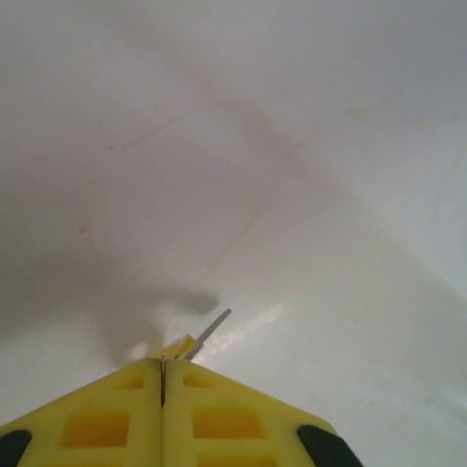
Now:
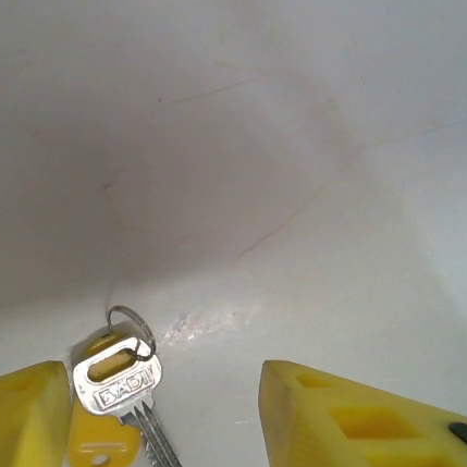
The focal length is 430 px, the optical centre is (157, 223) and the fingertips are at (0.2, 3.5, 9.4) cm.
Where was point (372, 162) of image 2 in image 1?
[310, 157]
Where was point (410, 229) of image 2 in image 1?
[360, 207]
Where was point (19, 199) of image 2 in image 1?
[8, 258]
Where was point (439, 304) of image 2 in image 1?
[405, 266]
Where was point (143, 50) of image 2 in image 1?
[87, 109]
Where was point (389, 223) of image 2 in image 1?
[339, 206]
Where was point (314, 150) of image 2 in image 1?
[255, 159]
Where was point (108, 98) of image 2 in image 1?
[66, 156]
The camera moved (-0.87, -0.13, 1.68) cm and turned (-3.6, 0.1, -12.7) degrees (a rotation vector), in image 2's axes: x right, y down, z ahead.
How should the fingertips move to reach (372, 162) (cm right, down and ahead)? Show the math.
Match in image 1: (310, 157)
Lens distortion: small
Corrected for the turn = (310, 157) rotated by (3.6, -0.1, 12.7) degrees = (324, 165)
Shift in x = 324 - 372 = -48 px
Pixels from centre = 324 - 157 = 167 px
Depth = (focal length · move right - pixels from centre · move ahead) / shift = (430 · (-0.87) - 167 · 1.68) / (-48) = (-374.1 - 280.56) / (-48) = -654.66 / (-48) = 13.6 cm
Right of the camera = (x - centre x) · depth / focal length = (372 - 157) · 13.6 / 430 = 6.8 cm
Down from the camera = (y - centre y) · depth / focal length = (162 - 223) · 13.6 / 430 = -1.9 cm
Offset = (right, down, depth) - fingertips = (6.8, -1.9, 13.6) - (0.2, 3.5, 9.4) = (6.6, -5.4, 4.2) cm
Between the fingers? no
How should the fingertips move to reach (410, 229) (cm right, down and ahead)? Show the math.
Match in image 1: (360, 207)
Lens distortion: small
Corrected for the turn = (360, 207) rotated by (3.6, -0.1, 12.7) degrees = (361, 225)
Shift in x = 361 - 410 = -49 px
Pixels from centre = 361 - 157 = 204 px
Depth = (focal length · move right - pixels from centre · move ahead) / shift = (430 · (-0.87) - 204 · 1.68) / (-49) = (-374.1 - 342.72) / (-49) = -716.82 / (-49) = 14.6 cm
Right of the camera = (x - centre x) · depth / focal length = (410 - 157) · 14.6 / 430 = 8.6 cm
Down from the camera = (y - centre y) · depth / focal length = (229 - 223) · 14.6 / 430 = 0.2 cm
Offset = (right, down, depth) - fingertips = (8.6, 0.2, 14.6) - (0.2, 3.5, 9.4) = (8.4, -3.3, 5.2) cm
Between the fingers? no
